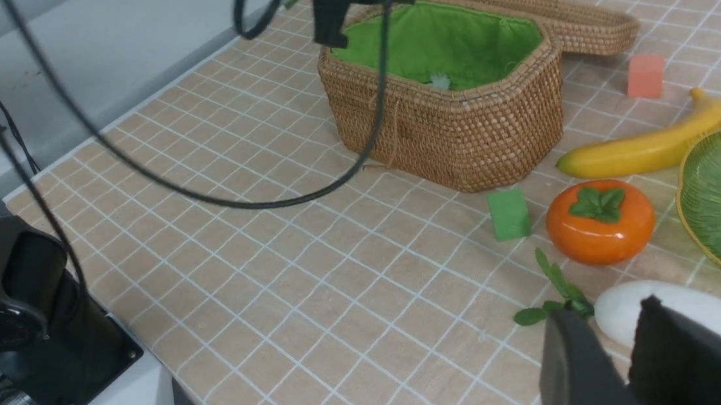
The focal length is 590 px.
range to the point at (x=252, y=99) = 90 cm.
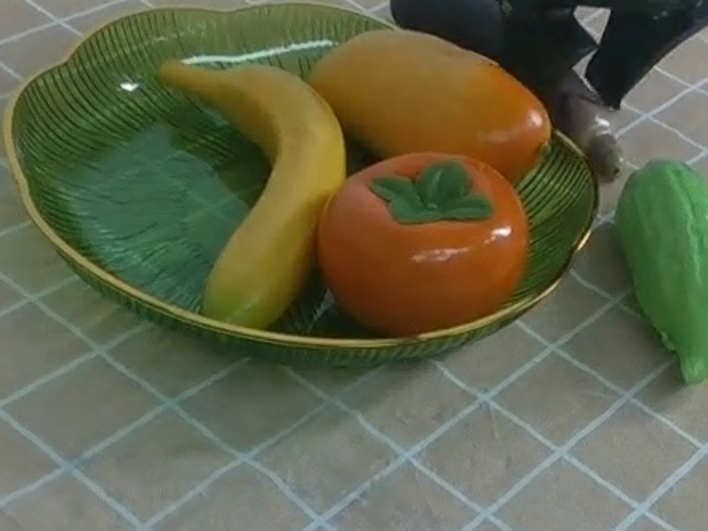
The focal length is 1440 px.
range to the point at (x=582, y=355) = 64 cm.
